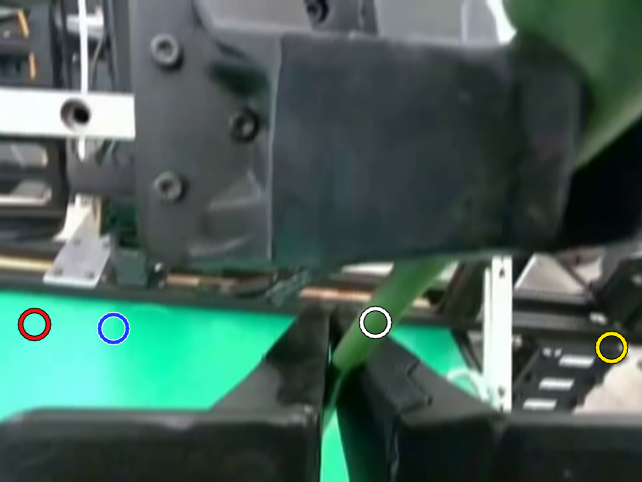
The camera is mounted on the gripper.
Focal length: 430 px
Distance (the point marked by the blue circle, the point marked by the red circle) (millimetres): 72
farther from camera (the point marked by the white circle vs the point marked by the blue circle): point marked by the blue circle
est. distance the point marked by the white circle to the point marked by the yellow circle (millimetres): 632
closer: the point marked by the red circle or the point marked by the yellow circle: point marked by the red circle
